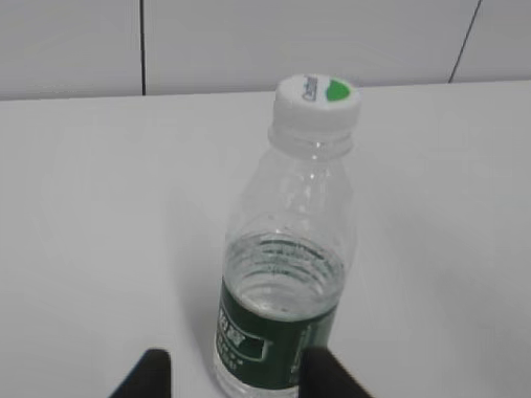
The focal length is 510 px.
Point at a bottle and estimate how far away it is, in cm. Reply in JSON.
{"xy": [291, 227], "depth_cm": 21.2}
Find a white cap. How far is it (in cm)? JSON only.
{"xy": [316, 107], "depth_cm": 18.1}
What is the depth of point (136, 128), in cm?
51.0
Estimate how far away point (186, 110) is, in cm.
54.9
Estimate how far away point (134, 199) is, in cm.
41.7
